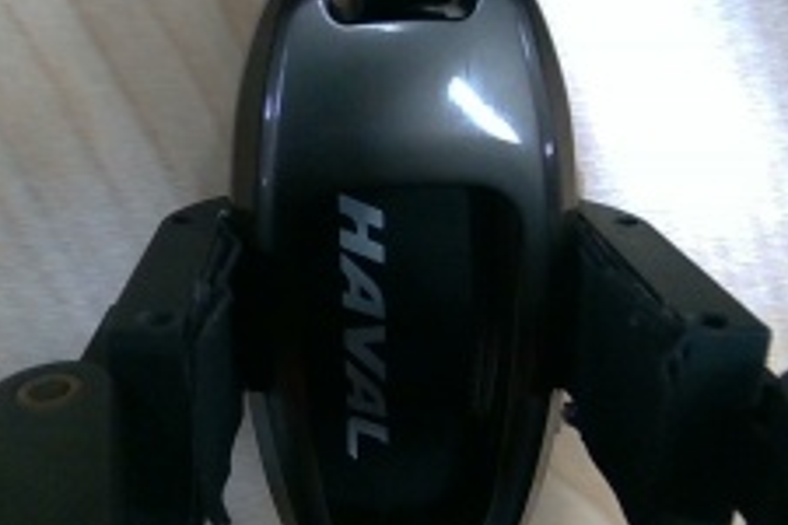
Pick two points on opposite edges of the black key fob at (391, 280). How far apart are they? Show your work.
Physical span ≈ 3.3 cm
Opposite edges: (243, 280), (551, 280)
Span in the image = 551 - 243 = 308 px
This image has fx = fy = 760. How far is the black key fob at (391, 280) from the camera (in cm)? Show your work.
Distance from the camera = focal length · physical span / span in the image = 760 · 3.3 / 308 = 8.1 cm
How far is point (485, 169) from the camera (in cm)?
7.8
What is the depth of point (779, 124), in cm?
10.2
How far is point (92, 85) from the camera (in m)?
0.102
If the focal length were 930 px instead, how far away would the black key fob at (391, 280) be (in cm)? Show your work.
Distance from the camera = focal length · physical span / span in the image = 930 · 3.3 / 308 = 10.0 cm
